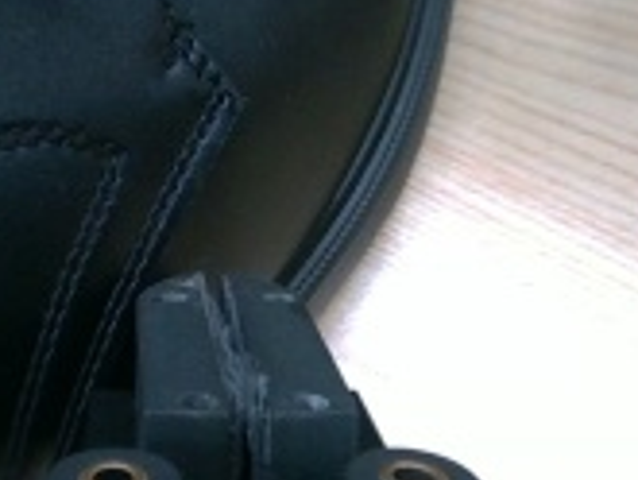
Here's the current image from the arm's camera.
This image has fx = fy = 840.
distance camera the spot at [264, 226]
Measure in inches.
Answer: The depth is 4.9 in.
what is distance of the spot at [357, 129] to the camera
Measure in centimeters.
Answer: Maybe 14.3 cm.
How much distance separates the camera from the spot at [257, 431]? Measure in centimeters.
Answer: It's 8.0 cm away.
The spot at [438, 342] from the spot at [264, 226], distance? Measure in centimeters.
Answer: Somewhere around 3.9 cm.
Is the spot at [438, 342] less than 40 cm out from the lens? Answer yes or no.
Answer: Yes
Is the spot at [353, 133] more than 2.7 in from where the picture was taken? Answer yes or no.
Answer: Yes
